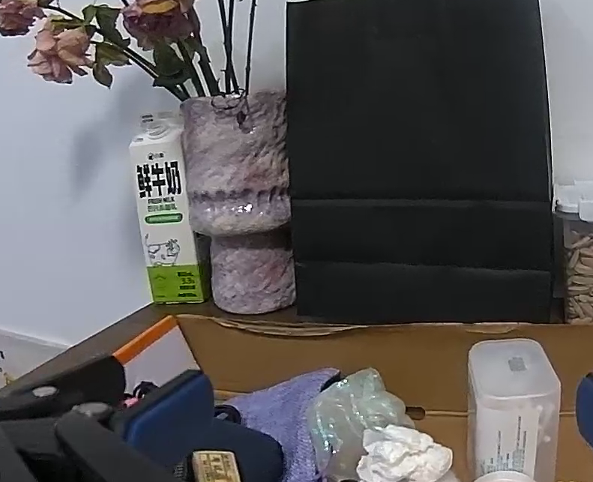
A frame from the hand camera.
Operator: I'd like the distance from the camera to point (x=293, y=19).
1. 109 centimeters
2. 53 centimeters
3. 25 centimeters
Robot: 2
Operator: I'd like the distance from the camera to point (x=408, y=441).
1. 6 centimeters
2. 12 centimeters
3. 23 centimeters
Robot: 3
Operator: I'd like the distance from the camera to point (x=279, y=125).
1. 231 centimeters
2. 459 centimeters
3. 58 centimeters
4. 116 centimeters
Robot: 3
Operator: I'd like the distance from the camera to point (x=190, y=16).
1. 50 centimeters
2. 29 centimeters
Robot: 1
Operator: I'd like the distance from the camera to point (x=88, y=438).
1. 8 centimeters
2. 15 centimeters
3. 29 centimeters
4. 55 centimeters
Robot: 1
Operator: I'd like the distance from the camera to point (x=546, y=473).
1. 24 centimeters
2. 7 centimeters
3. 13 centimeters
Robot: 1
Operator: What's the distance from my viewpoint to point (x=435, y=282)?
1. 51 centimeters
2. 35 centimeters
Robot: 1
